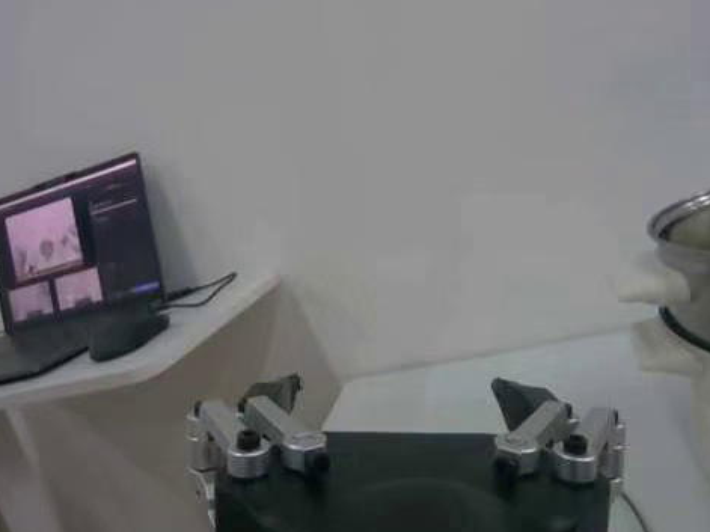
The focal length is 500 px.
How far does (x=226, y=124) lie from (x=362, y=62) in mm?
243

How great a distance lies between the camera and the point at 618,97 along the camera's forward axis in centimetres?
64.6

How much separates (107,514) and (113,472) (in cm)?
11.5

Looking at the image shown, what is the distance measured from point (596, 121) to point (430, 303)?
13.96 inches

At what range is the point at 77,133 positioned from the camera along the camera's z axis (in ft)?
2.923

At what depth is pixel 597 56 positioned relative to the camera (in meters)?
0.642

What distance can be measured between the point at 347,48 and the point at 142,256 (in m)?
0.478

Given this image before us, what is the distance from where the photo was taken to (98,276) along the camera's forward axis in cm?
88.1

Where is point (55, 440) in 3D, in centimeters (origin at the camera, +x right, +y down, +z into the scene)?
(-63.7, 37.1, 107.9)

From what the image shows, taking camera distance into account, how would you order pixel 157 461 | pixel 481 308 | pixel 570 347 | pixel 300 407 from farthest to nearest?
pixel 157 461 → pixel 300 407 → pixel 481 308 → pixel 570 347

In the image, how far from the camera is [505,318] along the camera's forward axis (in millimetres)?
756

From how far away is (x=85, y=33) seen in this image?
0.842 meters

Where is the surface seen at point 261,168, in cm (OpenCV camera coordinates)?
(-15.0, -15.8, 80.9)

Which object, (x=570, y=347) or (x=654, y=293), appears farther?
(x=570, y=347)

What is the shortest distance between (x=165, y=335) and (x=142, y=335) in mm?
30

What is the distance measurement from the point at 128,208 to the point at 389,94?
1.572 ft

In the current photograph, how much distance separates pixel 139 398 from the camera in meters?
0.988

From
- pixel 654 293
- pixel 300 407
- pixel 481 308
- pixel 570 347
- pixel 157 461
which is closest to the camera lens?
pixel 654 293

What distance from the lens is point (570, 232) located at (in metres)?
0.702

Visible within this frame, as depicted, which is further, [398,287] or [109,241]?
[109,241]

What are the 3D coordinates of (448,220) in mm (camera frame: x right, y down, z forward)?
(142, -68, 746)

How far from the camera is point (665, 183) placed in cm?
65.4

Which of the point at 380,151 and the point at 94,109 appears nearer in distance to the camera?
the point at 380,151
